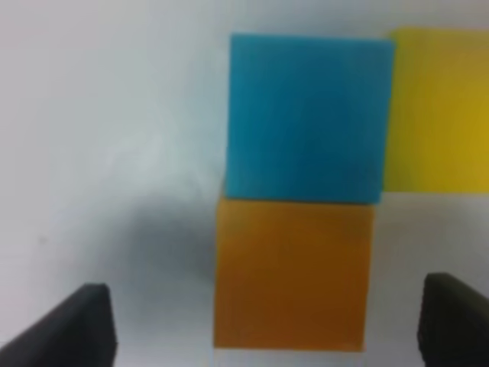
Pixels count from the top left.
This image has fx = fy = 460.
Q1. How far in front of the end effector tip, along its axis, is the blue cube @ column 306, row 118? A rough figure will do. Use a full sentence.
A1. Along the gripper's pointing direction, the blue cube @ column 306, row 118 lies ahead of the fingertips by 1 cm.

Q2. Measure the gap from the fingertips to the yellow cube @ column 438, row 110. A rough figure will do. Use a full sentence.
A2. From the end effector fingertips to the yellow cube @ column 438, row 110 it is 7 cm.

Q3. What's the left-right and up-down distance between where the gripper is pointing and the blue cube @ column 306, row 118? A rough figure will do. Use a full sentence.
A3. Along its own axes, the gripper should go toward the blue cube @ column 306, row 118 by 1 cm right and 5 cm up.

